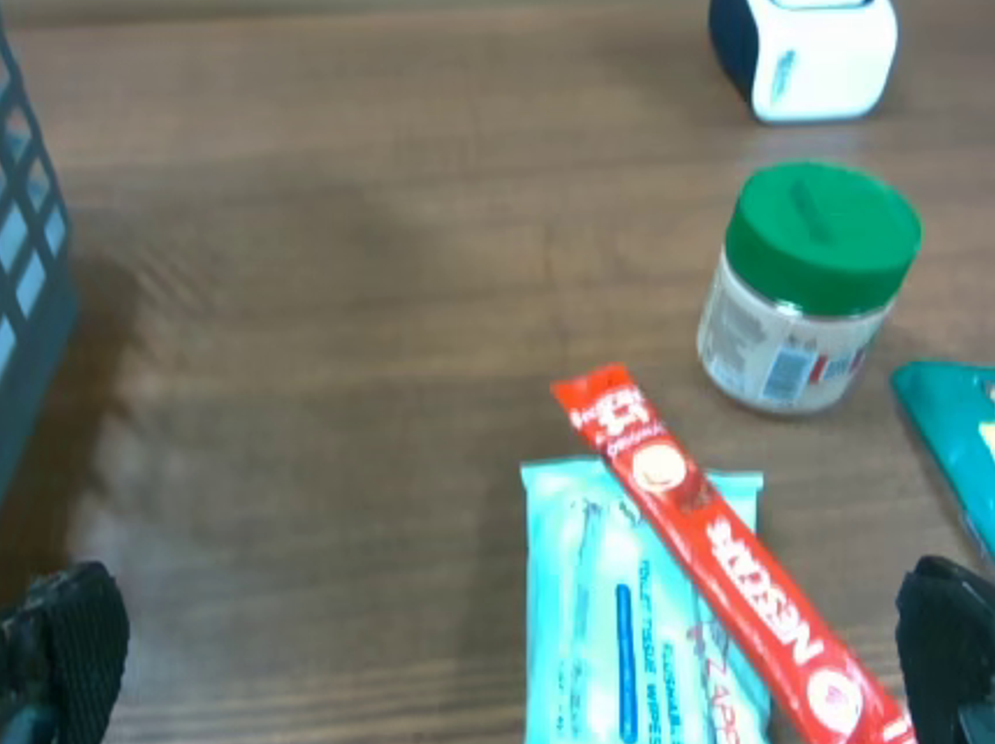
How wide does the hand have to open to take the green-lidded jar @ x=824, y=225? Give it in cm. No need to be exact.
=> 6
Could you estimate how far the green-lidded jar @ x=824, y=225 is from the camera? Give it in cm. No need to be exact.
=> 27
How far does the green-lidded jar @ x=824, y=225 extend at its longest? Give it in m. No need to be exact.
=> 0.10
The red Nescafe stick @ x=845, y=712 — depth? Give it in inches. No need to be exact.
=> 8
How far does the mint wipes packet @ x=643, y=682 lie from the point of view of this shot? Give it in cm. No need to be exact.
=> 21
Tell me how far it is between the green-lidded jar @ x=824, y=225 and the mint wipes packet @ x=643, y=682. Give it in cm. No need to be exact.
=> 17
